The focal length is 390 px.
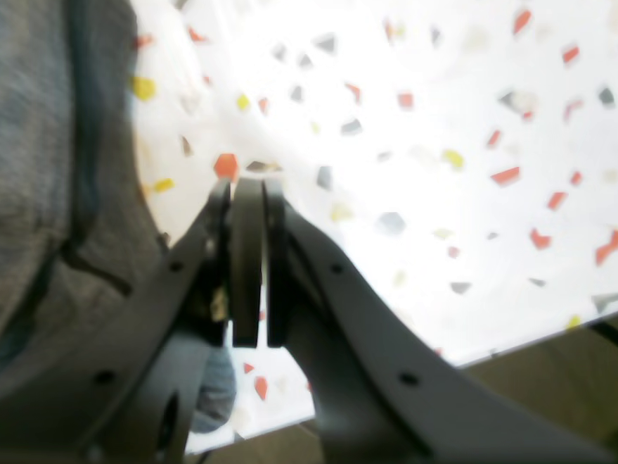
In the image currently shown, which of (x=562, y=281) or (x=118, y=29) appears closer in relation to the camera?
(x=118, y=29)

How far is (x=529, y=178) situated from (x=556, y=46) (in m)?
0.06

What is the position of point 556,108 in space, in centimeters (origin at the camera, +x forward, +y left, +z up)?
(19.1, -11.0, 5.5)

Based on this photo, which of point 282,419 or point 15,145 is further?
point 282,419

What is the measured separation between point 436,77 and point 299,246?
12.9 centimetres

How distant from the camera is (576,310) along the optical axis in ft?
0.68

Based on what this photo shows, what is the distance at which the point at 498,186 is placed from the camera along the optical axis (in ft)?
0.64

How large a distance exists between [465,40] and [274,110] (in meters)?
0.09

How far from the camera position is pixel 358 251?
19.4 cm

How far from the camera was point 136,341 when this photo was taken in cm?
6.1

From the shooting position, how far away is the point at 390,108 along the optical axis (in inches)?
7.17

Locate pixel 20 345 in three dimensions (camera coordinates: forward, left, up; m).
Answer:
(0.174, 0.145, -0.057)

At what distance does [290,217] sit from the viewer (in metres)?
0.10

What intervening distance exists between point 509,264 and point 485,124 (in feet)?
0.22

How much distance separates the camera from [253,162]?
179 millimetres

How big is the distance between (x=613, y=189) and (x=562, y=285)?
50 mm

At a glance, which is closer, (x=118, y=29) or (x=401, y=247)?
(x=118, y=29)

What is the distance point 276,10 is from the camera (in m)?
0.17

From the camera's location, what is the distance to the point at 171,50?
165 mm

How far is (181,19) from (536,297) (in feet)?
0.69

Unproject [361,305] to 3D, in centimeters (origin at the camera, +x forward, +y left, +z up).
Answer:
(7.5, -1.0, -1.4)
